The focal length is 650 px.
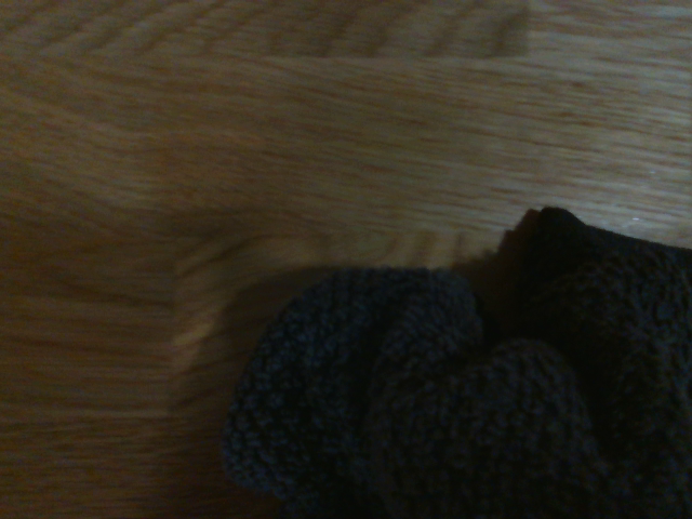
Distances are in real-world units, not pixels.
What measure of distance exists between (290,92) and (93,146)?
0.195ft

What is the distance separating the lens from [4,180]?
19.1 centimetres

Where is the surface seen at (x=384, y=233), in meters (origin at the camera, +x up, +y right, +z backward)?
(0.006, 0.011, -0.195)

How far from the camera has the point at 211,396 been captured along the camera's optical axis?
19.0 centimetres

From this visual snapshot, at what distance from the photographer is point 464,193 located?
0.646ft

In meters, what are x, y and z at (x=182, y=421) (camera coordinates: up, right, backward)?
(-0.048, -0.048, -0.190)

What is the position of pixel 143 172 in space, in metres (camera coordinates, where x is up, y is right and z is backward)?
(0.024, -0.060, -0.193)

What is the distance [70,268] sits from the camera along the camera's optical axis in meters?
0.190

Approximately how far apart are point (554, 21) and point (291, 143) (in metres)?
0.088

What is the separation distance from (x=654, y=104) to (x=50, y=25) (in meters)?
0.182

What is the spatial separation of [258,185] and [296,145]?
1.6cm

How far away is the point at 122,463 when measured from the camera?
0.188 meters

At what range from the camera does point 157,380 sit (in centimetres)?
19.0

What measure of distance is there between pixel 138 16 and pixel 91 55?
0.059 ft

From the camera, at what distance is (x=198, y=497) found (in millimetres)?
189

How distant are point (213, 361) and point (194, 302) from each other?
0.060ft

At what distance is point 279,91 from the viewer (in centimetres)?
19.6

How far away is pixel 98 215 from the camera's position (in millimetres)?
191
